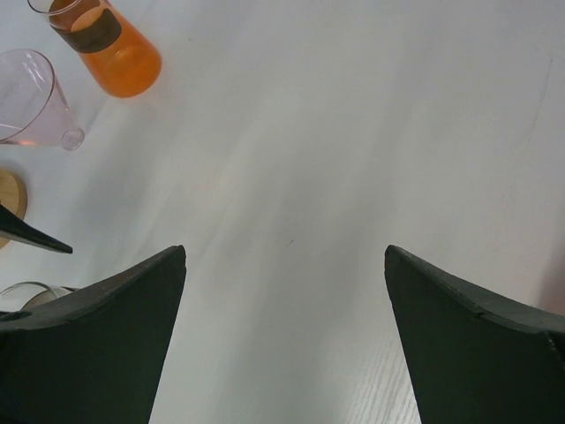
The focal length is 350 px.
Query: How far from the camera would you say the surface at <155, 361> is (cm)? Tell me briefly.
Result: I'd say 11.6 centimeters.
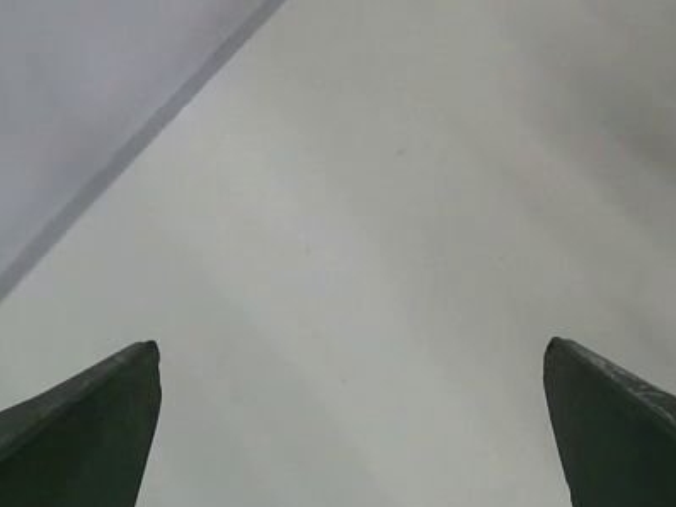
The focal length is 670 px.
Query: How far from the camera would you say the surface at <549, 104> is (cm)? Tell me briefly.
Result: I'd say 48.2 centimeters.
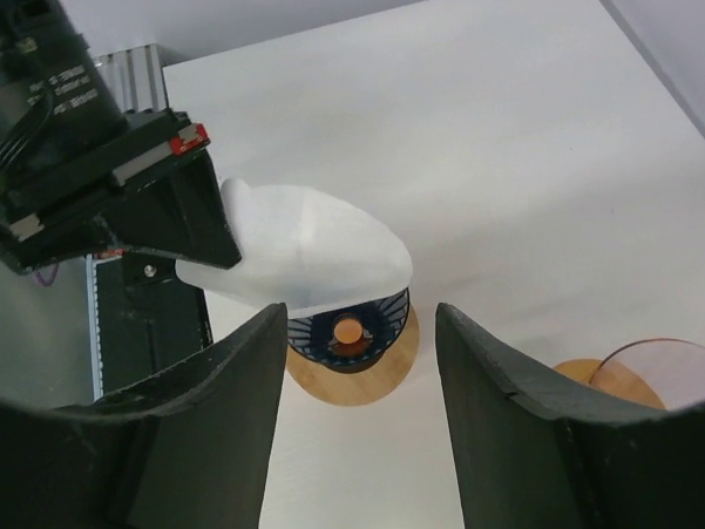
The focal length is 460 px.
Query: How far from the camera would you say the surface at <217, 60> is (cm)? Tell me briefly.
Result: I'd say 72.1 centimeters.
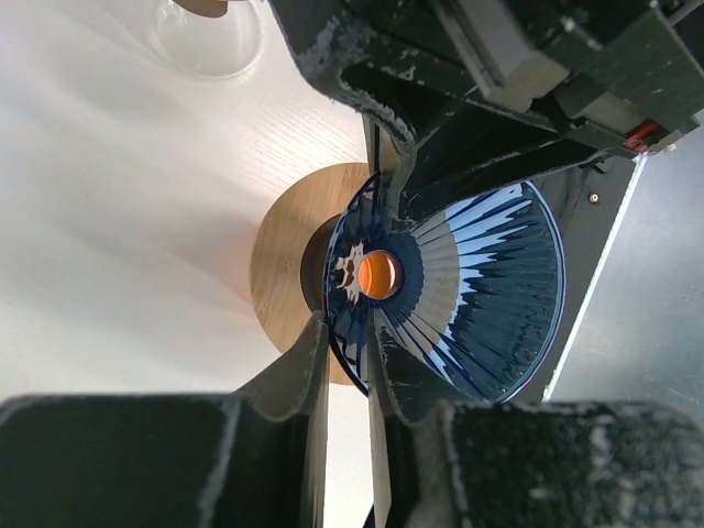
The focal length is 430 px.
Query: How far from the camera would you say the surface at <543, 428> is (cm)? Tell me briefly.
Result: I'd say 3.3 centimeters.
